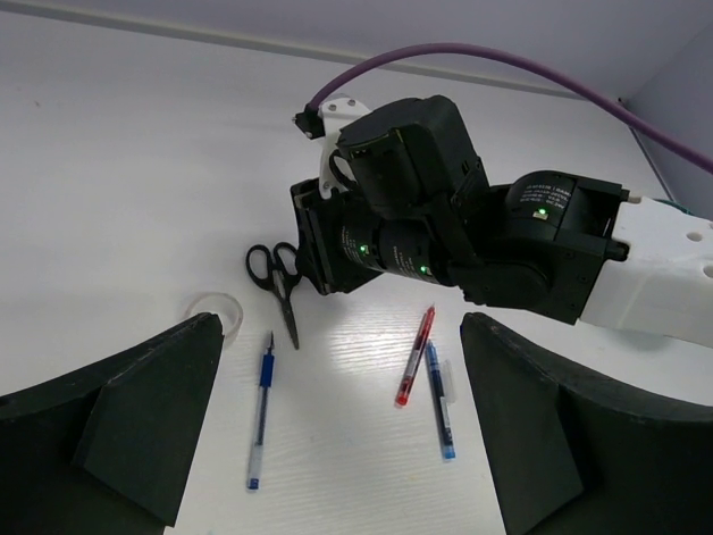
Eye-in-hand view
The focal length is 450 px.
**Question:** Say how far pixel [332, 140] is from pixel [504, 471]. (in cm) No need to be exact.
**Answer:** 26 cm

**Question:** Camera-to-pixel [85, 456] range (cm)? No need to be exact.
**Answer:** 8 cm

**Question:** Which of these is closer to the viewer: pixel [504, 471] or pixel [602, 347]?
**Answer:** pixel [504, 471]

